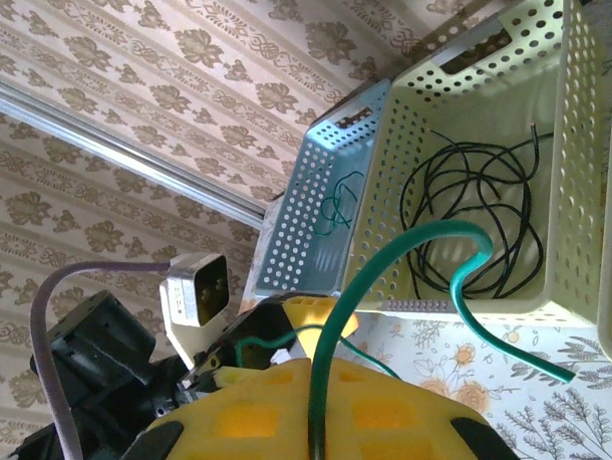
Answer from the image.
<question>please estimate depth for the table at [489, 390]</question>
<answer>It's about 32.0cm away.</answer>
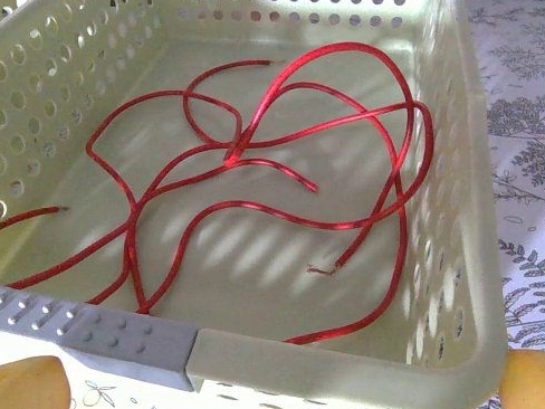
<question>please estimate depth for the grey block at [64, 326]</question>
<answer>It's about 10.1cm away.</answer>
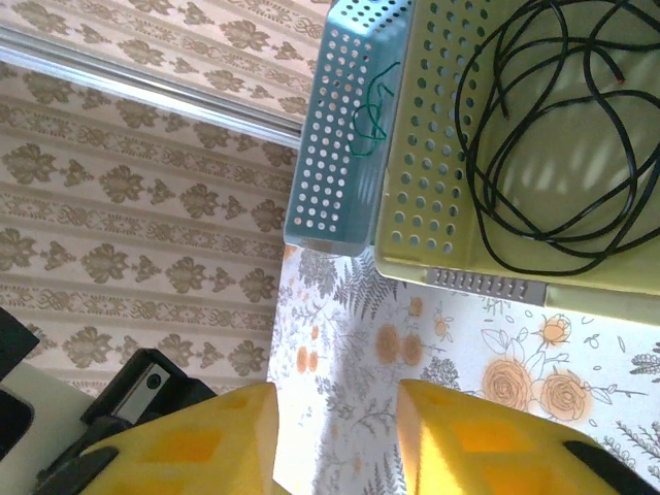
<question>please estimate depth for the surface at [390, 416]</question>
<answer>It's about 38.0cm away.</answer>
